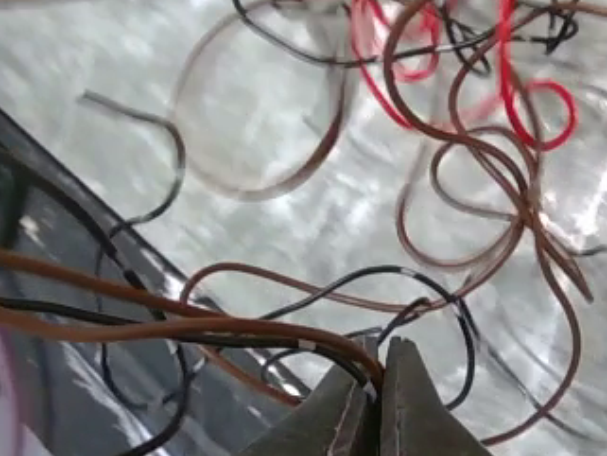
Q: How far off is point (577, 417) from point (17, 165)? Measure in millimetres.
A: 275 millimetres
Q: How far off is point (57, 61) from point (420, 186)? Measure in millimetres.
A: 197 millimetres
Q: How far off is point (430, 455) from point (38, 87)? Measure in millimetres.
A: 310 millimetres
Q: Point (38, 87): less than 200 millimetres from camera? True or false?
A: false
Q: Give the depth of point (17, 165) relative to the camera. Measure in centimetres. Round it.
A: 36 centimetres
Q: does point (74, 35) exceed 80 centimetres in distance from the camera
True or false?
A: false
